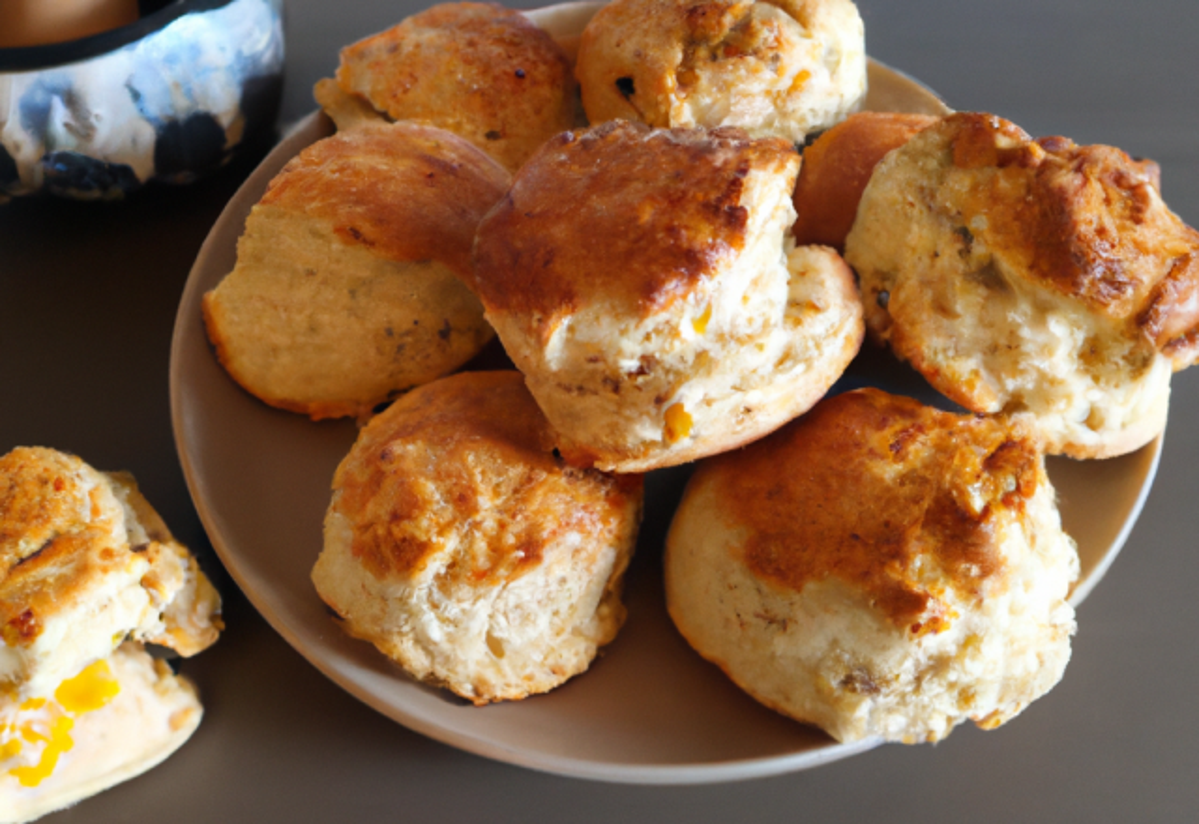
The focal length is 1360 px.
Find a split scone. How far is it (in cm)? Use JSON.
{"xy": [879, 570], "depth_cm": 23.1}
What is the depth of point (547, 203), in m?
0.240
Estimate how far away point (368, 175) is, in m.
0.269
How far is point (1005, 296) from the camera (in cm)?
24.6
